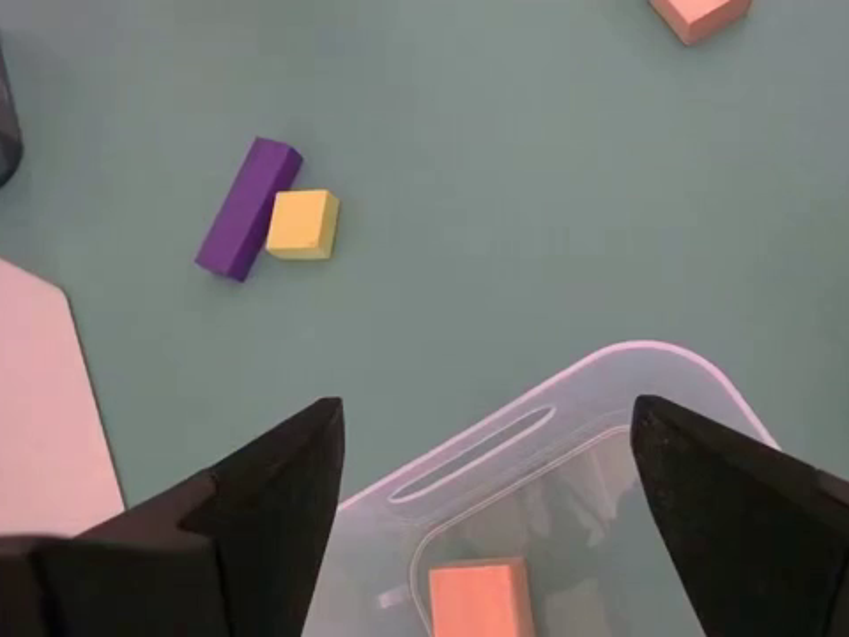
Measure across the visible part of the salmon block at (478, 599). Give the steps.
Actual span ≈ 3.4 cm
Opposite edges: (431, 604), (529, 595)
Apparent span = sqrt((529 - 431)^2 + (604 - 595)^2) = 98 px
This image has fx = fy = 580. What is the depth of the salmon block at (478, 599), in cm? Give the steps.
Distance from the camera = focal length * actual span / apparent span = 580 * 3.4 / 98 = 20.1 cm
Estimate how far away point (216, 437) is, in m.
0.283
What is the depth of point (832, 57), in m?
0.236
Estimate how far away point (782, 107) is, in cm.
23.7
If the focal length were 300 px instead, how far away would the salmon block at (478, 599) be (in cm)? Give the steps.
Distance from the camera = focal length * actual span / apparent span = 300 * 3.4 / 98 = 10.4 cm
